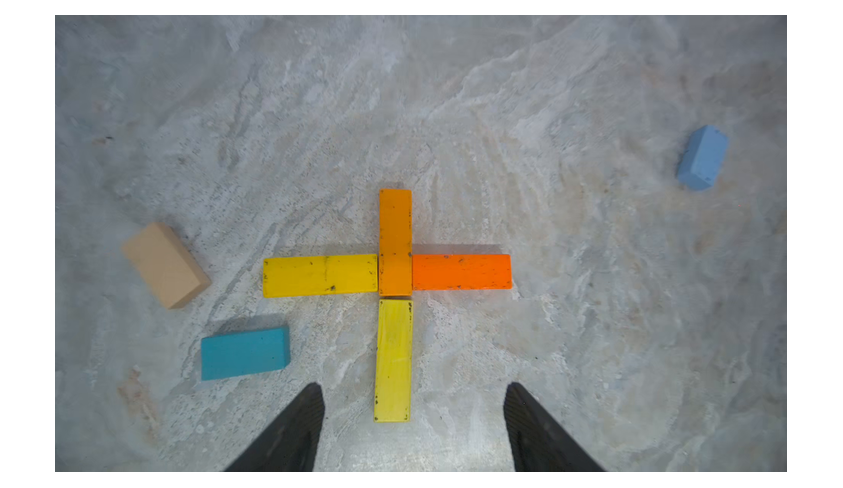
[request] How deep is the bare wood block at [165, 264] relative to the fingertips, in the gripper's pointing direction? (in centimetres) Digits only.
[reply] 10.5
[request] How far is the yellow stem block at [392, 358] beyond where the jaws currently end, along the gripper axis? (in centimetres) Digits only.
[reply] 8.3
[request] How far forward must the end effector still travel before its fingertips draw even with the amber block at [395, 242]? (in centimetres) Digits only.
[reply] 13.2
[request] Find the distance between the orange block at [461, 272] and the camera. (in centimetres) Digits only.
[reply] 22.1
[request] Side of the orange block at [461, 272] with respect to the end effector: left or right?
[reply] right
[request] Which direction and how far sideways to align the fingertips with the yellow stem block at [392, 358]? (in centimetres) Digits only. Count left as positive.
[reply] +1.9
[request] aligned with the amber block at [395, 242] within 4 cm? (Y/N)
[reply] Y
